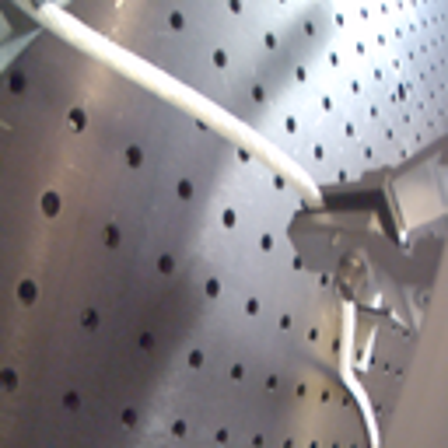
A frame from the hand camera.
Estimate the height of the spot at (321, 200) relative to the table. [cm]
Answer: 4.5 cm
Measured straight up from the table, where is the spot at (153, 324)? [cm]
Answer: 0.0 cm
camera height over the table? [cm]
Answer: 13.3 cm
